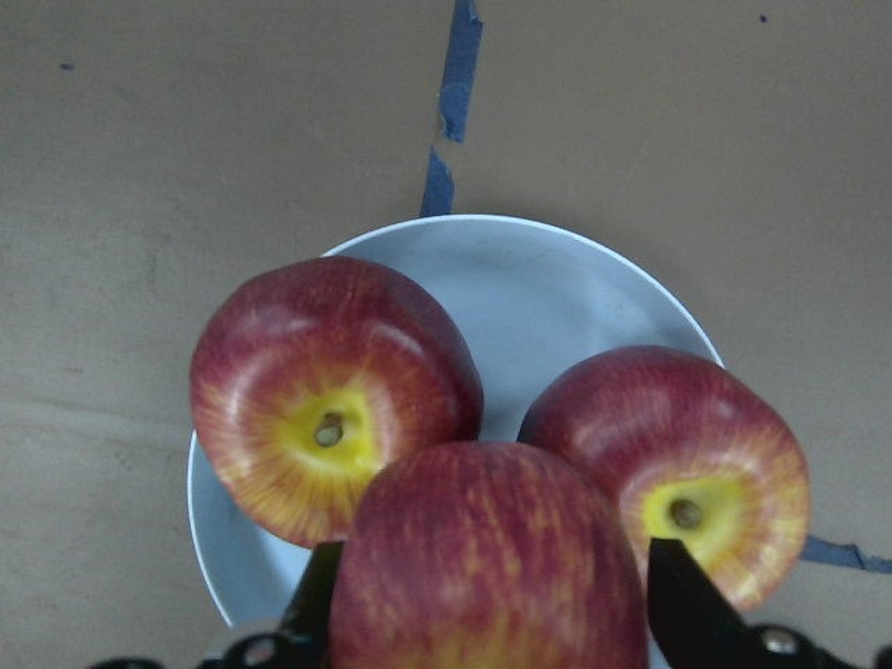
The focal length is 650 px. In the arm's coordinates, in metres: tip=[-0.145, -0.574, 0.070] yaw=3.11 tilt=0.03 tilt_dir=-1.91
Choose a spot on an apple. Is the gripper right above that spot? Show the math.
Apple: at (332, 368)
Going straight down, the gripper lands at: (482, 484)
Error right in the picture ≈ -0.039 m
Error up in the picture ≈ 0.052 m
Picture right, in the arm's axes = (cos(yaw), sin(yaw)) = (cos(3.11), sin(3.11)) = (-1.000, 0.032)
Picture up, in the arm's axes = (-sin(yaw), cos(yaw)) = (-0.032, -1.000)
Move = error right × picture right + error up × picture up = -0.039 × (-1.000, 0.032) + 0.052 × (-0.032, -1.000) = (0.037, -0.053) m
New position = tip + move = (-0.145, -0.574) + (0.037, -0.053) = (-0.108, -0.627) m
Distance to move = √(0.037² + (-0.053)²) = 0.065 m
Lined up (within 0.02 m)? 0.065 ≥ 0.02, so no
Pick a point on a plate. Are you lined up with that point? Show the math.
Plate: at (540, 298)
Going straight down, the gripper lands at: (482, 484)
Error right in the picture ≈ 0.020 m
Error up in the picture ≈ 0.066 m
Picture right, in the arm's axes = (cos(yaw), sin(yaw)) = (cos(3.11), sin(3.11)) = (-1.000, 0.032)
Picture up, in the arm's axes = (-sin(yaw), cos(yaw)) = (-0.032, -1.000)
Move = error right × picture right + error up × picture up = 0.020 × (-1.000, 0.032) + 0.066 × (-0.032, -1.000) = (-0.022, -0.065) m
New position = tip + move = (-0.145, -0.574) + (-0.022, -0.065) = (-0.167, -0.639) m
Distance to move = √((-0.022)² + (-0.065)²) = 0.069 m
Lined up (within 0.02 m)? 0.069 ≥ 0.02, so no
